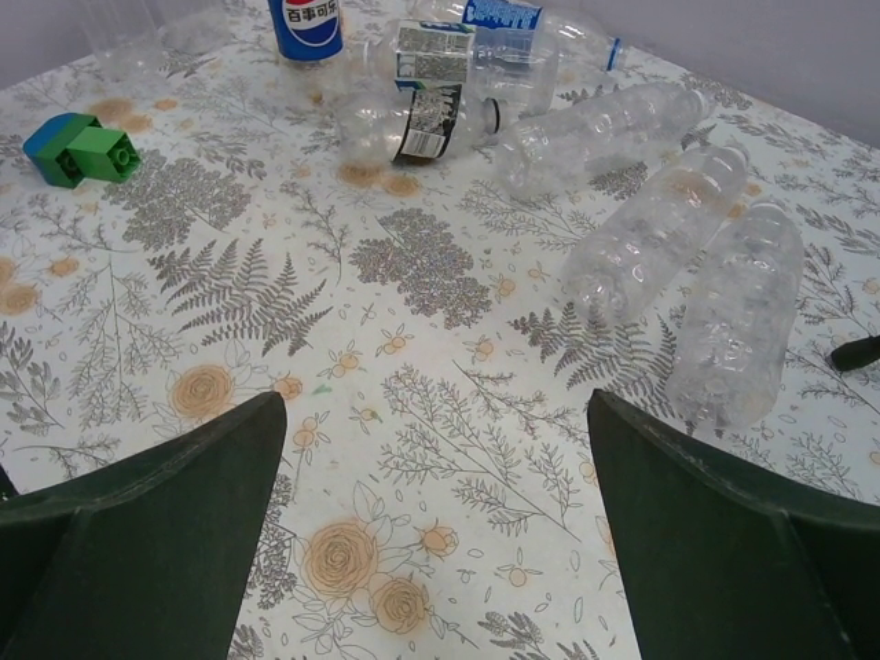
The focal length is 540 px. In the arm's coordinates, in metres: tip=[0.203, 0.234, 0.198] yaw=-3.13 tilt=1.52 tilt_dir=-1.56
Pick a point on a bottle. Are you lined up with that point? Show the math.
Bottle: at (740, 315)
Where the gripper would land, going straight down: (440, 571)
Error right in the image ≈ 0.185 m
Error up in the image ≈ 0.135 m
Image right, in the arm's axes = (cos(yaw), sin(yaw)) = (cos(-3.13), sin(-3.13)) = (-1.000, -0.012)
Image up, in the arm's axes = (-sin(yaw), cos(yaw)) = (0.012, -1.000)
Move = error right × image right + error up × image up = 0.185 × (-1.000, -0.012) + 0.135 × (0.012, -1.000) = (-0.183, -0.137) m
New position = tip + move = (0.203, 0.234) + (-0.183, -0.137) = (0.020, 0.097) m
Distance to move = √((-0.183)² + (-0.137)²) = 0.229 m
Lined up (within 0.02 m)? 0.229 ≥ 0.02, so no
